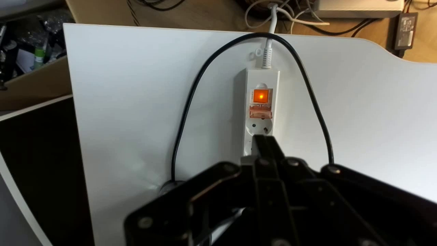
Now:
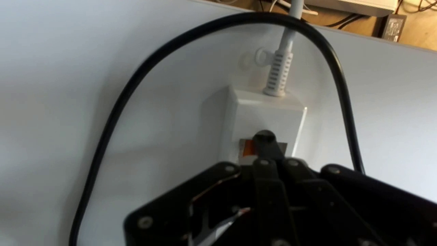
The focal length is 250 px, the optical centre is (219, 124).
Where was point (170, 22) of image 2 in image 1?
[216, 42]
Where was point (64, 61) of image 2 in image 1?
[172, 65]
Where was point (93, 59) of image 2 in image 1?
[184, 63]
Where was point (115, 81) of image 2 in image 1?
[194, 72]
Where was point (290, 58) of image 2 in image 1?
[270, 50]
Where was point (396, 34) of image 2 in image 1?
[411, 29]
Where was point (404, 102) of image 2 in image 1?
[339, 67]
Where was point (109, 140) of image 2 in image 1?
[191, 102]
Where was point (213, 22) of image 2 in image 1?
[235, 40]
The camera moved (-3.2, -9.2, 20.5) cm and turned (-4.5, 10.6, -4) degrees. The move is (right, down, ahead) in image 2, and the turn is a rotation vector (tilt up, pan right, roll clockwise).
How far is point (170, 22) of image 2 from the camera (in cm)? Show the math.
Match in image 1: (216, 42)
Lens distortion: small
Corrected for the turn = (216, 42) rotated by (4.5, -10.6, 4) degrees = (175, 16)
Shift in y = 16 − 22 = -6 px, too small to triangulate
Depth ≈ 17.5 cm
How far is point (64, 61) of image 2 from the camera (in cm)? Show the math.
Match in image 1: (172, 65)
Lens distortion: small
Corrected for the turn = (172, 65) rotated by (4.5, -10.6, 4) degrees = (125, 35)
Shift in x = 125 − 64 = 61 px
Pixels from centre = 125 − 219 = -94 px
Depth = (focal length × move right − pixels from centre × move ahead) / shift = (250 × (-3.2) − (-94) × 20.5) / 61 = (-800 − (-1927)) / 61 = 1127 / 61 = 18.5 cm
